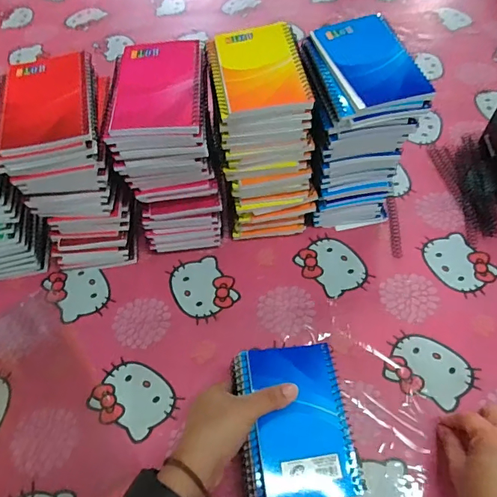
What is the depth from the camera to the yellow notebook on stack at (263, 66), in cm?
43.4
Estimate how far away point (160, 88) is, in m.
0.42
